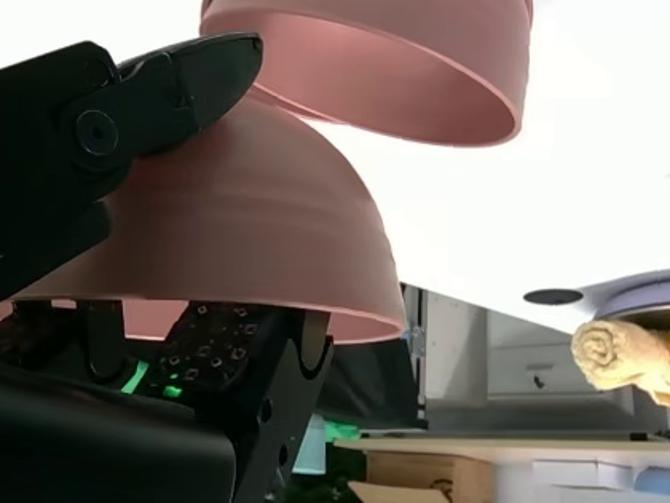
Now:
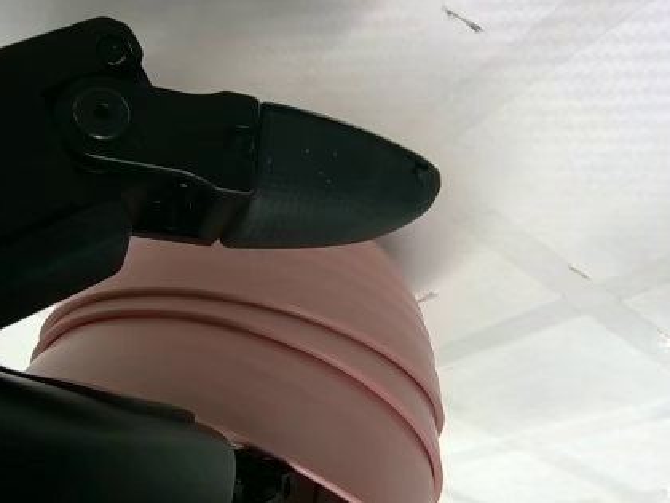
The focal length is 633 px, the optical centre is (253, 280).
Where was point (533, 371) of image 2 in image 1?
[576, 31]
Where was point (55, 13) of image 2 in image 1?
out of view
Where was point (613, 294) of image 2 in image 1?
out of view
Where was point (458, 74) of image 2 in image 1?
out of view
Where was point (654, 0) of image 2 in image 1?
out of view
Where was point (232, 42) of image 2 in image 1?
out of view
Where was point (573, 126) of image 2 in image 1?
out of view
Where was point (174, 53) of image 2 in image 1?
out of view
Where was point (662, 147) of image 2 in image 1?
out of view
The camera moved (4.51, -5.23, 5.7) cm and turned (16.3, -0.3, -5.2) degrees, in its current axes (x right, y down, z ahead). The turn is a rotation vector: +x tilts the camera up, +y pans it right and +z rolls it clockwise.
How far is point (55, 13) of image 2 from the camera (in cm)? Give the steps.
Same point in image 1: out of view, so can't triangulate
Depth ≈ 16.0 cm
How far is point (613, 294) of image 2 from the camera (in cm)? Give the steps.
Same point in image 1: out of view, so can't triangulate
Depth ≈ 20.3 cm
